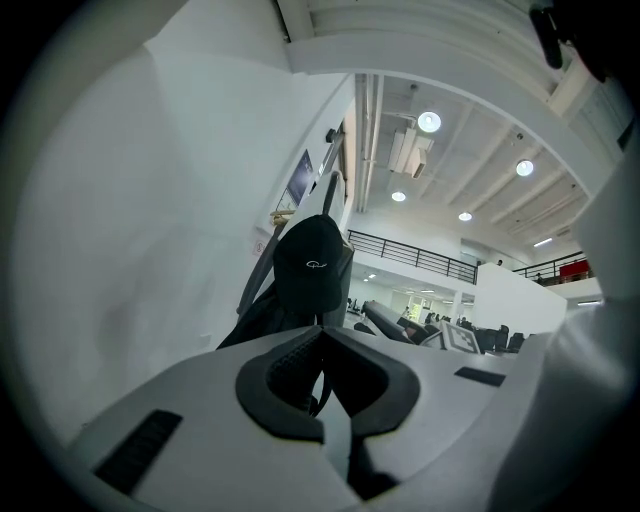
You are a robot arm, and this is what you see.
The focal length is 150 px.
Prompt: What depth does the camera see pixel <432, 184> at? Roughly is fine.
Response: 5.5 metres

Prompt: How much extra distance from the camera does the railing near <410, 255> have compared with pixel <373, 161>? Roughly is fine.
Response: 2.0 metres

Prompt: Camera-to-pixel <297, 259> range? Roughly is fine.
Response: 0.3 metres

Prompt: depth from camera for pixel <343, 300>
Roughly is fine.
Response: 0.8 metres

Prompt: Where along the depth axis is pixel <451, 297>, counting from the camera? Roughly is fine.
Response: 5.9 metres

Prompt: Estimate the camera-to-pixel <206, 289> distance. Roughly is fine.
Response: 0.7 metres

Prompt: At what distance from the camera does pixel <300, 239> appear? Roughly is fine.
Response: 0.3 metres

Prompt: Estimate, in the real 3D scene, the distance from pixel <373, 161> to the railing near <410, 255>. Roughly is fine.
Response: 4.2 metres

